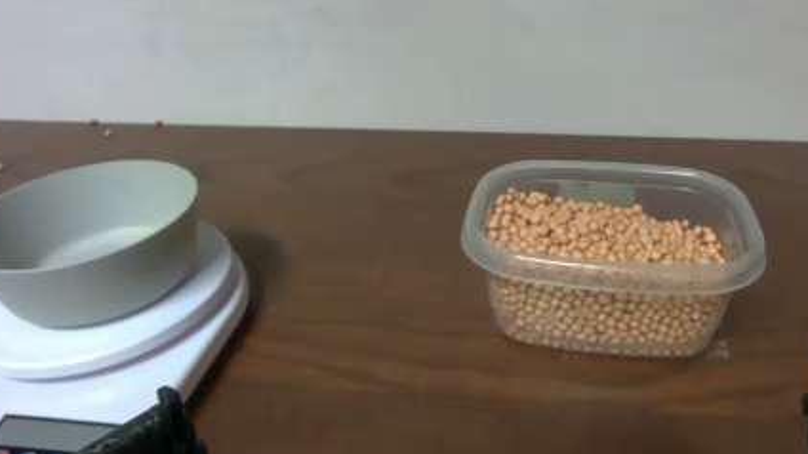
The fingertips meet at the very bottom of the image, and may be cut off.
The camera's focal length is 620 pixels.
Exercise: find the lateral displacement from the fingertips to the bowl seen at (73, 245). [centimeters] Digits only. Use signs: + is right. -25.5
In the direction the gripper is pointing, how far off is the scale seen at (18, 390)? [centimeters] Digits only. 16.8
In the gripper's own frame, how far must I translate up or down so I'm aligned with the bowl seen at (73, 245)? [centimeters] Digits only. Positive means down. 10.3
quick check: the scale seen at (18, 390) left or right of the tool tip left
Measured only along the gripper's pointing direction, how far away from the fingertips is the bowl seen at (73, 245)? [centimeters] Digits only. 26.3
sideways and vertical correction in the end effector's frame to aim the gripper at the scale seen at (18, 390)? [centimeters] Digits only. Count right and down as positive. [-23.3, 13.5]
